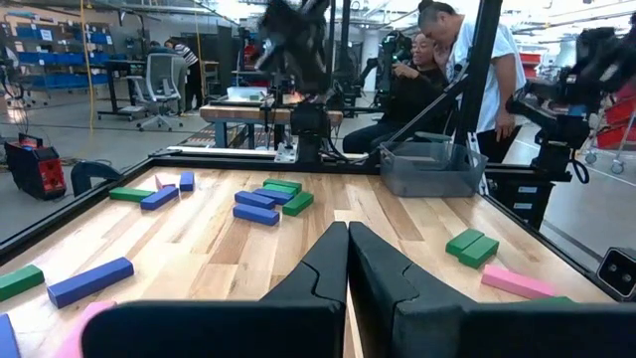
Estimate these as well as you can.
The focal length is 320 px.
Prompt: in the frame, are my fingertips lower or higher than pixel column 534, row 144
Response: lower

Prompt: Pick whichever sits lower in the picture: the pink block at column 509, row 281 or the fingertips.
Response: the pink block at column 509, row 281

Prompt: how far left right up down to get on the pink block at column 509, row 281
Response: 8.4in to the right, 7.3in down

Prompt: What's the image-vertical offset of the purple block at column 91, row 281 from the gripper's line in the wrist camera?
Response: 6.4in down

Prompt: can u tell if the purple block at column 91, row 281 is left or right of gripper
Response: left

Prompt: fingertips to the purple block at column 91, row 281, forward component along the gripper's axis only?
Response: 7.4in

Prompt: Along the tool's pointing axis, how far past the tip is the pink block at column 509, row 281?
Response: 8.7in

